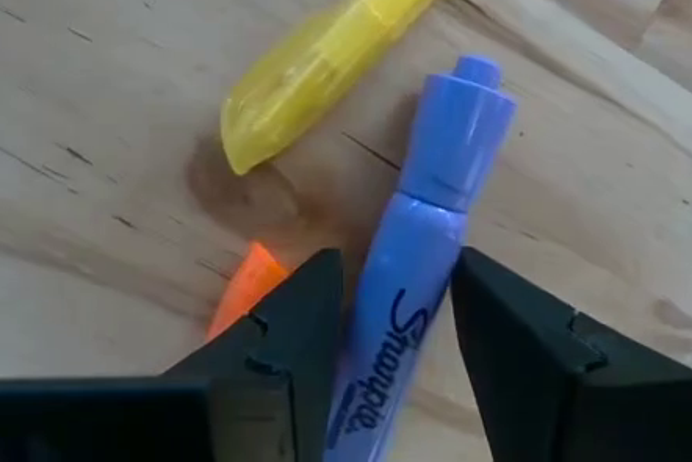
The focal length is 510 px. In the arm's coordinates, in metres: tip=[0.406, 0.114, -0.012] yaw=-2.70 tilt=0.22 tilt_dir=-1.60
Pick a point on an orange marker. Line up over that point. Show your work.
Orange marker: pixel (260, 273)
Where the gripper would land: (400, 267)
Offset right in the image: about -0.029 m
Offset up in the image: about 0.005 m
Image right, in the arm's axes = (cos(yaw), sin(yaw)) = (cos(-2.70), sin(-2.70)) = (-0.904, -0.427)
Image up, in the arm's axes = (-sin(yaw), cos(yaw)) = (0.427, -0.904)
Move = offset right * image right + offset up * image up = -0.029 * (-0.904, -0.427) + 0.005 * (0.427, -0.904) = (0.028, 0.008) m
Goal = tip + move = (0.406, 0.114) + (0.028, 0.008) = (0.434, 0.122) m
Length of the move = sqrt(0.028^2 + 0.008^2) = 0.029 m
Already lined up (within 0.02 m)? 0.029 >= 0.02, so no
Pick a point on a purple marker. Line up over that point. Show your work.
Purple marker: pixel (465, 110)
Where the gripper would land: (400, 267)
Offset right in the image: about 0.006 m
Offset up in the image: about 0.035 m
Image right, in the arm's axes = (cos(yaw), sin(yaw)) = (cos(-2.70), sin(-2.70)) = (-0.904, -0.427)
Image up, in the arm's axes = (-sin(yaw), cos(yaw)) = (0.427, -0.904)
Move = offset right * image right + offset up * image up = 0.006 * (-0.904, -0.427) + 0.035 * (0.427, -0.904) = (0.010, -0.034) m
Goal = tip + move = (0.406, 0.114) + (0.010, -0.034) = (0.416, 0.080) m
Length of the move = sqrt(0.010^2 + (-0.034)^2) = 0.035 m
Already lined up (within 0.02 m)? 0.035 >= 0.02, so no
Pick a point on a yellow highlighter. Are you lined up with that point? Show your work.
Yellow highlighter: pixel (306, 72)
Where the gripper would land: (400, 267)
Offset right in the image: about -0.020 m
Offset up in the image: about 0.040 m
Image right, in the arm's axes = (cos(yaw), sin(yaw)) = (cos(-2.70), sin(-2.70)) = (-0.904, -0.427)
Image up, in the arm's axes = (-sin(yaw), cos(yaw)) = (0.427, -0.904)
Move = offset right * image right + offset up * image up = -0.020 * (-0.904, -0.427) + 0.040 * (0.427, -0.904) = (0.035, -0.028) m
Goal = tip + move = (0.406, 0.114) + (0.035, -0.028) = (0.441, 0.086) m
Length of the move = sqrt(0.035^2 + (-0.028)^2) = 0.045 m
Lined up (within 0.02 m)? 0.045 >= 0.02, so no
